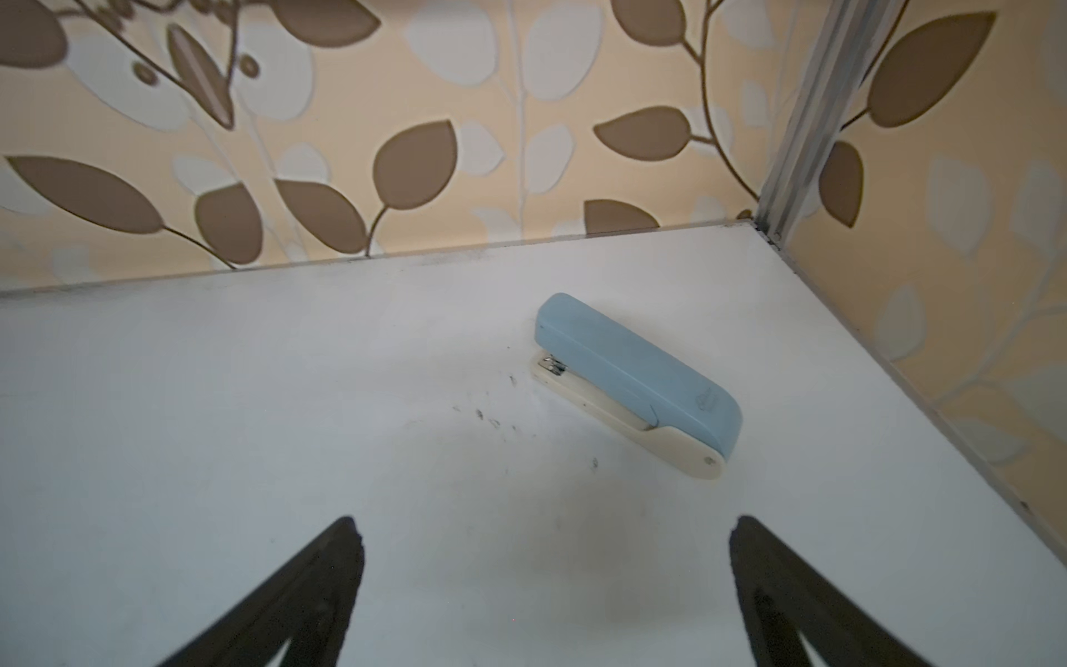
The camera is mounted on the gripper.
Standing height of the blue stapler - 2.5 in
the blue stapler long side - 5.6 in
